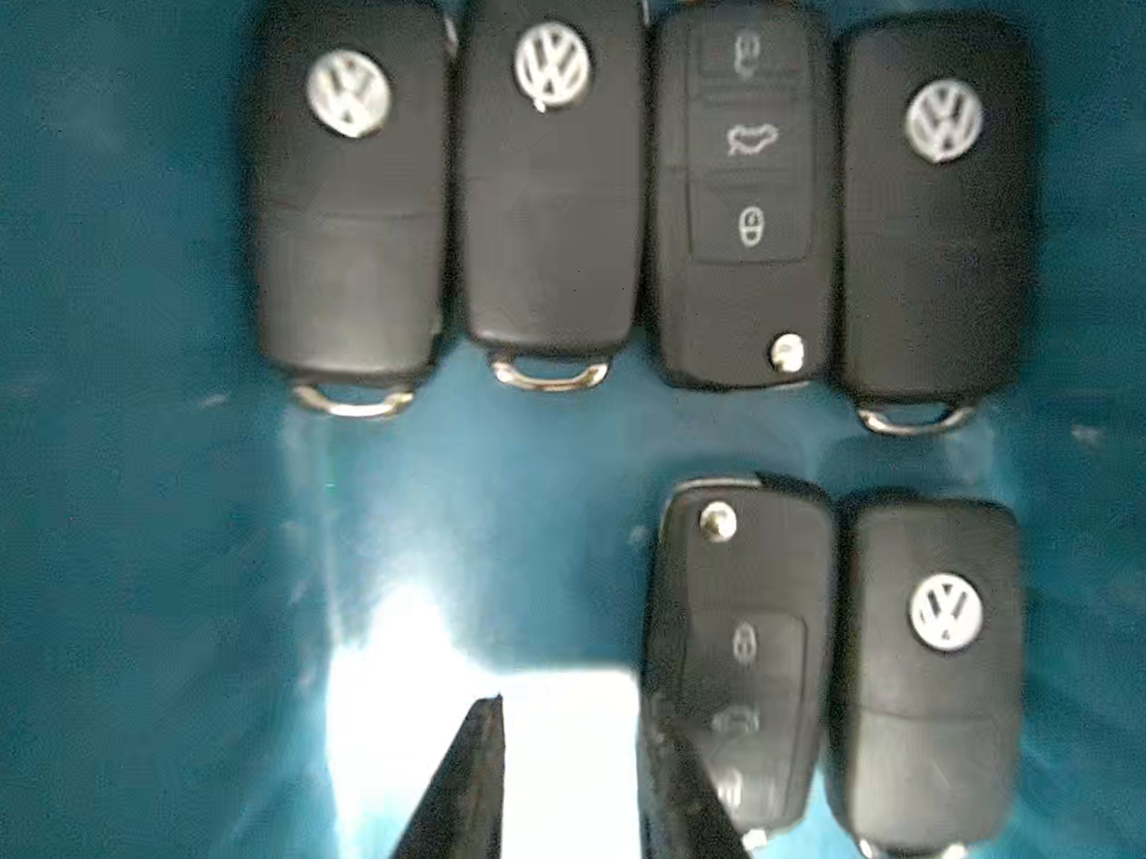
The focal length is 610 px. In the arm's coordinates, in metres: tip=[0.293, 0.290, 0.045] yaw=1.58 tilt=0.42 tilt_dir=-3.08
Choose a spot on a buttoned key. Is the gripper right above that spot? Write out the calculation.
Buttoned key: pixel (758, 615)
Spot straight below the gripper: (598, 662)
Offset right in the image ≈ 0.025 m
Offset up in the image ≈ 0.016 m
Image right, in the arm's axes = (cos(yaw), sin(yaw)) = (cos(1.58), sin(1.58)) = (-0.009, 1.000)
Image up, in the arm's axes = (-sin(yaw), cos(yaw)) = (-1.000, -0.009)
Move = offset right * image right + offset up * image up = 0.025 * (-0.009, 1.000) + 0.016 * (-1.000, -0.009) = (-0.016, 0.025) m
New position = tip + move = (0.293, 0.290) + (-0.016, 0.025) = (0.277, 0.315) m
Distance to move = sqrt((-0.016)^2 + 0.025^2) = 0.030 m
Lined up (within 0.02 m)? 0.030 >= 0.02, so no
